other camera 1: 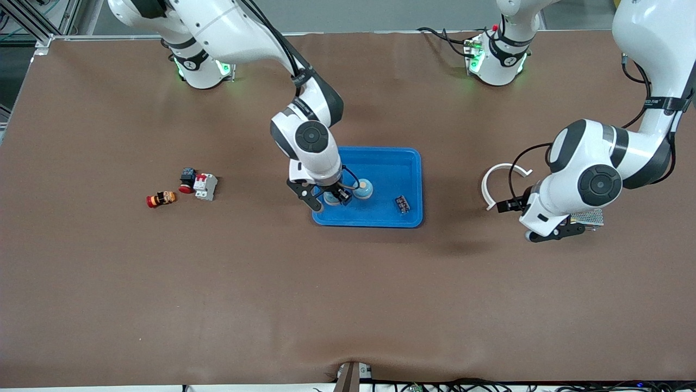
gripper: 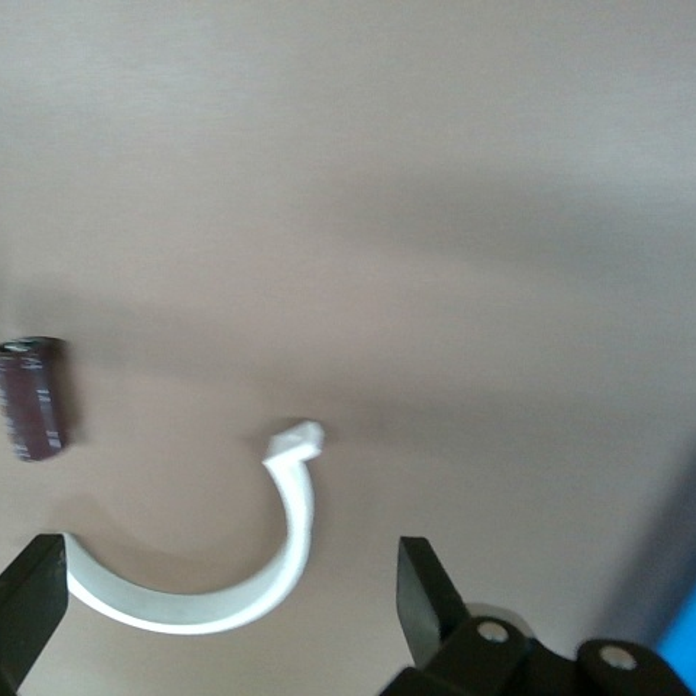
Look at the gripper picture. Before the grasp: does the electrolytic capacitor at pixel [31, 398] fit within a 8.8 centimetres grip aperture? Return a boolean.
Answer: True
